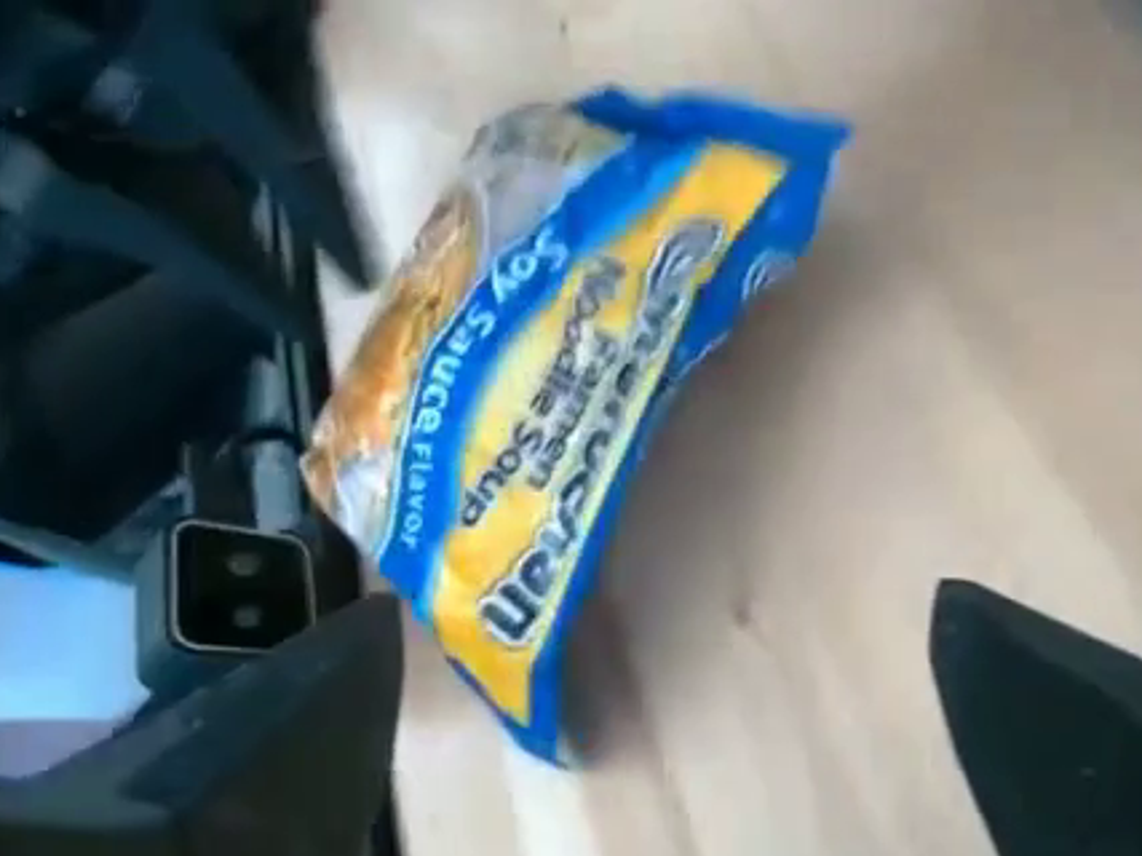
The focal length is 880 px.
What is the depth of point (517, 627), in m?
0.169
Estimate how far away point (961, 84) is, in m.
0.168
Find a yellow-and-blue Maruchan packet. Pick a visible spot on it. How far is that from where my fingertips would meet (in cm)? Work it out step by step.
Where the fingertips would meet: at (665, 634), depth ≈ 10.9 cm
Yellow-and-blue Maruchan packet: at (627, 212), depth ≈ 17.0 cm
Ahead = object depth - fingertip depth = 17.0 - 10.9 = 6.1 cm
Right of the fingertips ≈ -0.2 cm
Down from the fingertips ≈ -7.2 cm
Distance = √(ahead² + right² + down²) = √(6.1² + (-0.2)² + (-7.2)²) = 9.4 cm
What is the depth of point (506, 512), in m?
0.175
